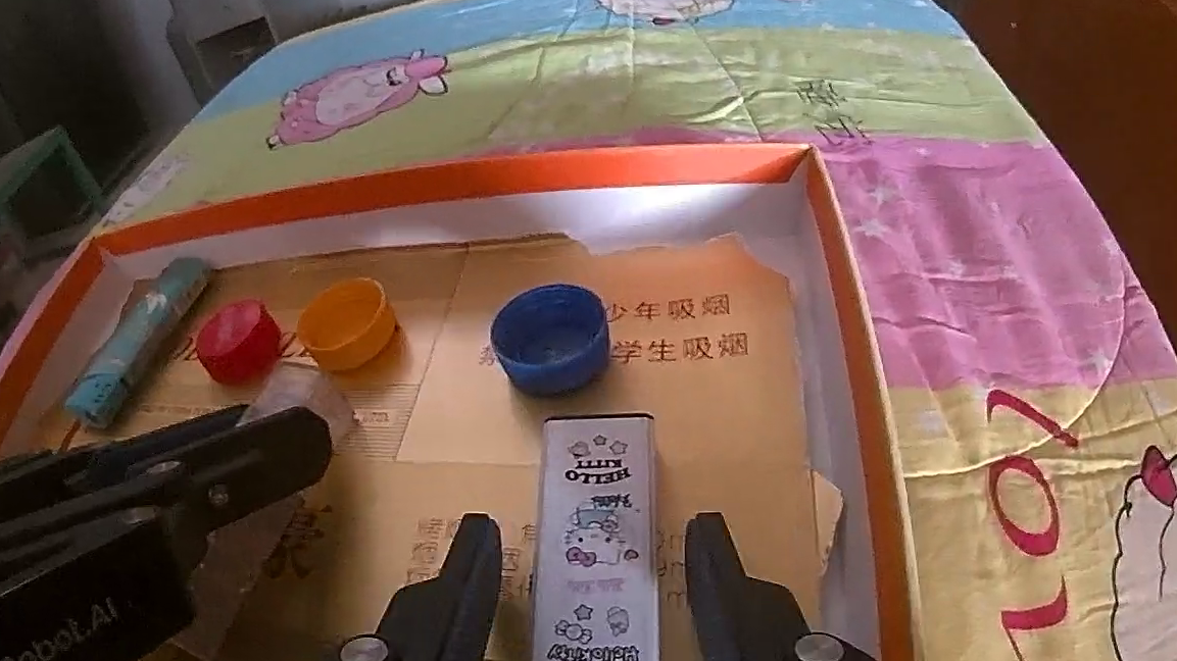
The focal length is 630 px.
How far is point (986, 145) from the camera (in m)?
0.220
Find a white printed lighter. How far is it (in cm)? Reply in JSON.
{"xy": [595, 598], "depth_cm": 11.4}
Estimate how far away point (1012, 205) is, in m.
0.193
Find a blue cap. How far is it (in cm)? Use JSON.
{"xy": [549, 336], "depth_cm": 16.7}
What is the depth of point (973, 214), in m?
0.192
